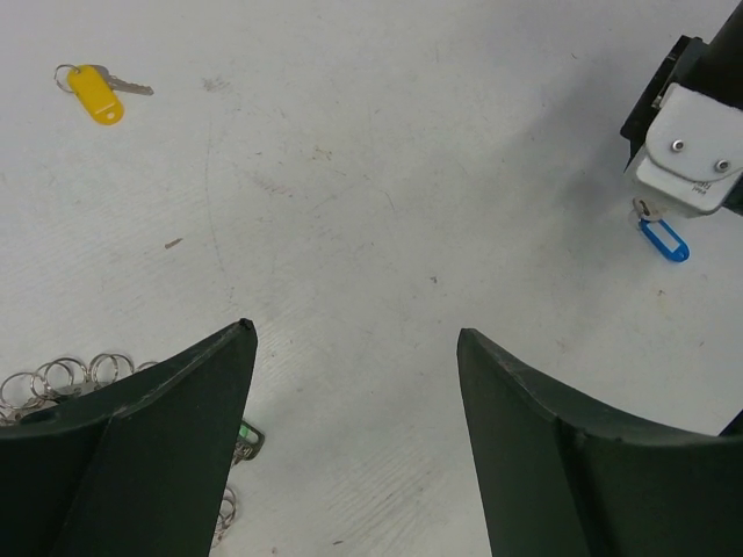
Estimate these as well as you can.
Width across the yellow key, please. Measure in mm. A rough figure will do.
23 mm
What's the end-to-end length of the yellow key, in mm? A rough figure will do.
49 mm
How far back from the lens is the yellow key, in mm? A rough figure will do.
325 mm
